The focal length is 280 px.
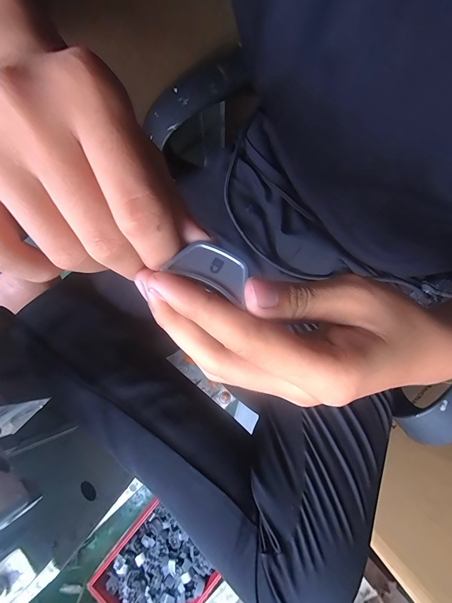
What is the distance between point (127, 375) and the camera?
32.6cm

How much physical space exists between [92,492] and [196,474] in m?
0.210

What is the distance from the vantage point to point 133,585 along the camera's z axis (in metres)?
0.699

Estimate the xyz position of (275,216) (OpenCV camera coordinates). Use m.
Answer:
(0.063, -0.109, 0.361)

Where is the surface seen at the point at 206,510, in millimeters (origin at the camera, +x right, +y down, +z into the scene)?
(-20, 209, 284)

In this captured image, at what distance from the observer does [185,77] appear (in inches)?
15.57

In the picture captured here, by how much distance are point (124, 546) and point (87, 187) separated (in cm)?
91.3

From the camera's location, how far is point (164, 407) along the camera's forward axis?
32.2cm

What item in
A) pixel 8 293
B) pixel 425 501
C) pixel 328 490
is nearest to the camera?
pixel 328 490

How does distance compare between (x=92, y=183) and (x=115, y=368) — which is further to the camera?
(x=115, y=368)

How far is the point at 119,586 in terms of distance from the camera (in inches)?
27.42

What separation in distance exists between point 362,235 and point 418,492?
0.457m

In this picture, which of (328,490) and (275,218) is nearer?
(328,490)

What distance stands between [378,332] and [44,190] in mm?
151

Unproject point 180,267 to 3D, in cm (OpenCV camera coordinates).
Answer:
(-1.9, -1.4, 12.0)

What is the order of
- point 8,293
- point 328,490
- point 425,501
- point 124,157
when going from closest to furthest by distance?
point 124,157, point 328,490, point 8,293, point 425,501

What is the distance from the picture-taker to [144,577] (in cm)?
70.7

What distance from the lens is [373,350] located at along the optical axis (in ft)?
0.412

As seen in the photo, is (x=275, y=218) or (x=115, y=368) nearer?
(x=115, y=368)

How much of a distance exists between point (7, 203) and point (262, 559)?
0.341 meters

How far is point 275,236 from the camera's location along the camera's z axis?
367mm

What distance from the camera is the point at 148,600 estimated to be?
2.271 ft
